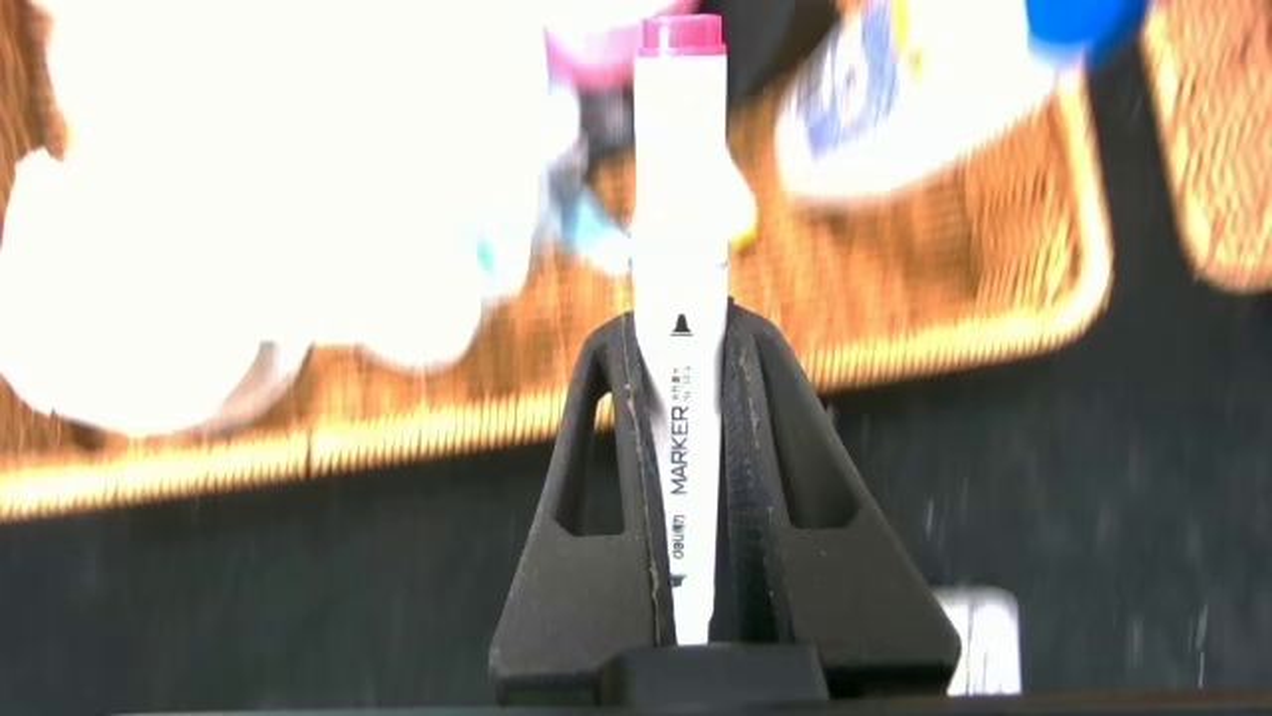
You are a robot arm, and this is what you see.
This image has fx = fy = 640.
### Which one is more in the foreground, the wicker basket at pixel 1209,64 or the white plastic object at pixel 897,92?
The closer one is the white plastic object.

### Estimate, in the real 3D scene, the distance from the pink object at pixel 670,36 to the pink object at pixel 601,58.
I get 12.5 cm.

